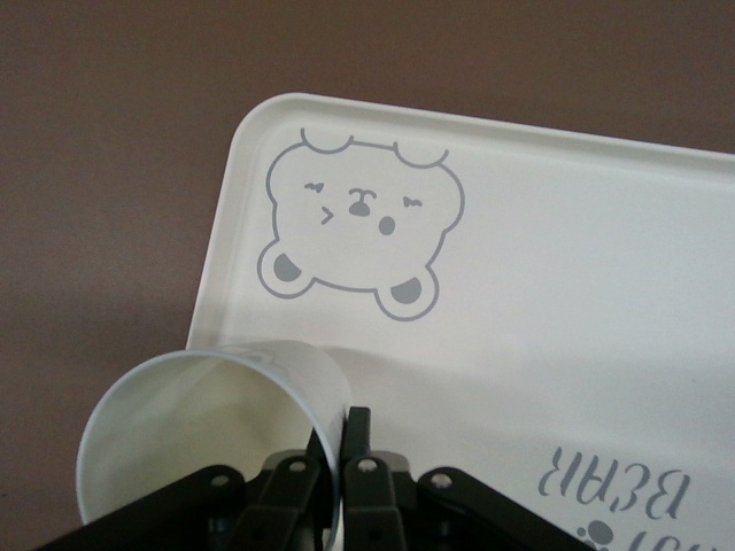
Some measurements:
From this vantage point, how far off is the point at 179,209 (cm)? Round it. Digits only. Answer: 24
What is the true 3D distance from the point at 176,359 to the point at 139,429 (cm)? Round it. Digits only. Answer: 3
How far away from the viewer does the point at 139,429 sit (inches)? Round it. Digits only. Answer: 6
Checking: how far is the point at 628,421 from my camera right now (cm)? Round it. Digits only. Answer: 21
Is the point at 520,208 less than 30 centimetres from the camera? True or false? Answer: true
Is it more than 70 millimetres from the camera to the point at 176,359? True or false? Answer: true
